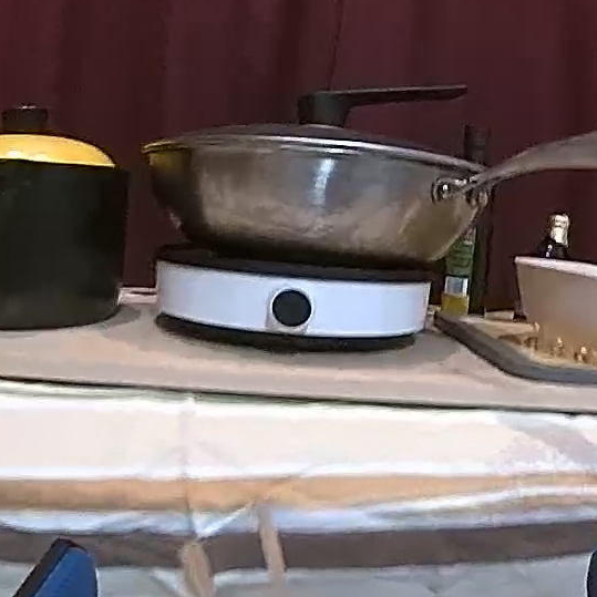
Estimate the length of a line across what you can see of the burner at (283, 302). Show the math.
Physical span ≈ 23.0 cm
Edges: (157, 290), (426, 317)
Apparent span = √((426 − 157)² + (317 − 290)²) = 270 px
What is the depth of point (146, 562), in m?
0.406
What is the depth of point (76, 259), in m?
0.565
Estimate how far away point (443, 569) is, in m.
0.433
